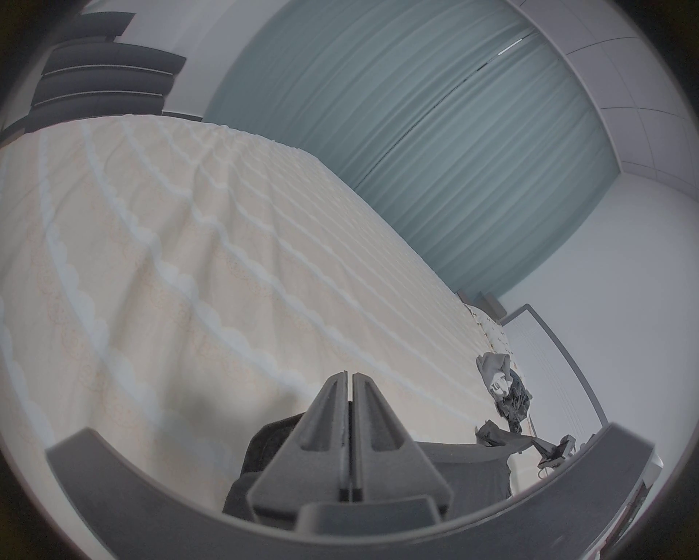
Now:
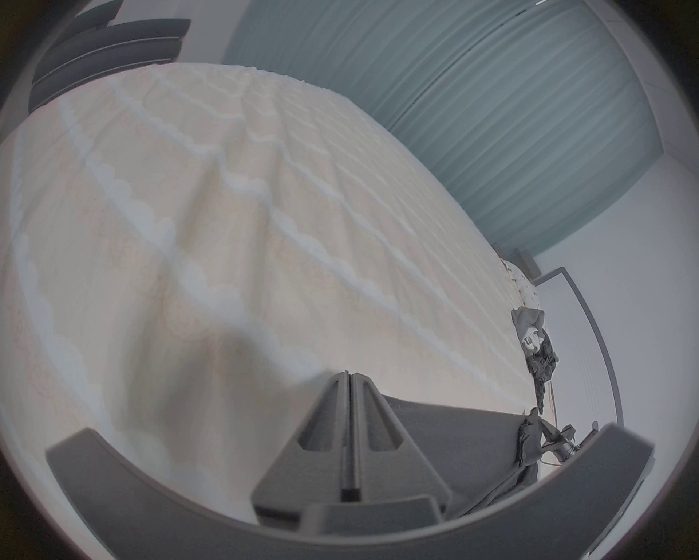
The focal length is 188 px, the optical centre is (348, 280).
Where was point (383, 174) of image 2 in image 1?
[333, 242]
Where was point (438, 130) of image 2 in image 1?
[400, 188]
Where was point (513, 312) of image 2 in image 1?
[479, 359]
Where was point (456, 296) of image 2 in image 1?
[403, 365]
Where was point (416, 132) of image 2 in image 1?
[379, 191]
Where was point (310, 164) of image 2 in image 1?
[249, 244]
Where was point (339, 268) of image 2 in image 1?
[260, 361]
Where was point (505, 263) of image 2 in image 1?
[469, 308]
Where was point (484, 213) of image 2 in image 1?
[445, 262]
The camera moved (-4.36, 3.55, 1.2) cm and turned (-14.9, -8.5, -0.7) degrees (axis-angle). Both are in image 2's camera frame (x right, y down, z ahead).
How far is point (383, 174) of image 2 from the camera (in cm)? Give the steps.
Match in image 1: (333, 242)
Lens distortion: too large to triangulate
Estimated depth ≈ 33.5 cm
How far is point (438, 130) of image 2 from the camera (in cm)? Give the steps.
Match in image 1: (400, 188)
Lens distortion: too large to triangulate
Estimated depth ≈ 103.2 cm
